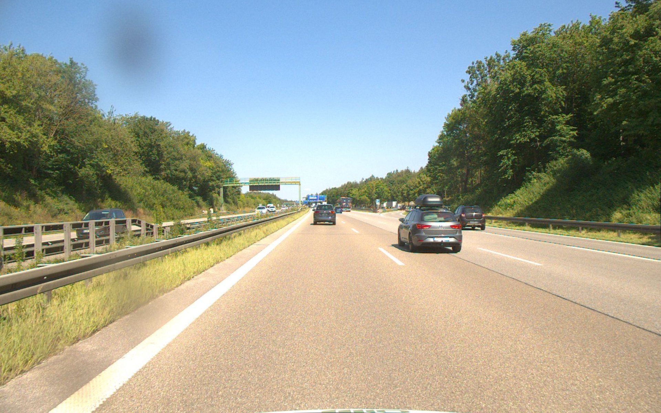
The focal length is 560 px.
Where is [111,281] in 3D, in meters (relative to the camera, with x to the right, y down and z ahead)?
(-3.57, 1.19, 8.81)

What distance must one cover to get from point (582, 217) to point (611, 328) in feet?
103

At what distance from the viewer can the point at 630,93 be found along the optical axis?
3405cm

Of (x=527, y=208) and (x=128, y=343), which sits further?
(x=527, y=208)

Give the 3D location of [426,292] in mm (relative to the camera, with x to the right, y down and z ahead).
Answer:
(1604, 1506, 9847)

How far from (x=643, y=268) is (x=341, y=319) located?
31.6 ft

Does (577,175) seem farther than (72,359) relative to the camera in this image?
Yes

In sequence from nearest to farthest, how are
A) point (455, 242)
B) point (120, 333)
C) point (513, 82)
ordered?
1. point (120, 333)
2. point (455, 242)
3. point (513, 82)

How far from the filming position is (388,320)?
7350mm

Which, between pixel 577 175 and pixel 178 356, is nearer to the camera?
pixel 178 356

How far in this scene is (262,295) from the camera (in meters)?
9.28

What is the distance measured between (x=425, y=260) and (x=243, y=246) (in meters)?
6.73

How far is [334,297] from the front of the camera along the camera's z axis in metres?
9.15

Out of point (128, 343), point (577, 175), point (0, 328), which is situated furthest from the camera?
point (577, 175)

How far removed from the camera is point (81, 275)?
7.67 meters

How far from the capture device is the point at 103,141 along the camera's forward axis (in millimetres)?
65738

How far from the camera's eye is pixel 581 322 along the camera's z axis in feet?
24.0

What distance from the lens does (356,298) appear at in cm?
910

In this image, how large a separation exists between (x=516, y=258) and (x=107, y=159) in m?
59.7

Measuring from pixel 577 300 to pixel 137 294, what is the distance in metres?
6.87

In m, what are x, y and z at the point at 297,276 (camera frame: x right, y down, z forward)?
(-0.81, 1.47, 11.76)

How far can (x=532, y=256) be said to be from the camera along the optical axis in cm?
1659

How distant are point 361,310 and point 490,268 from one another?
21.3ft
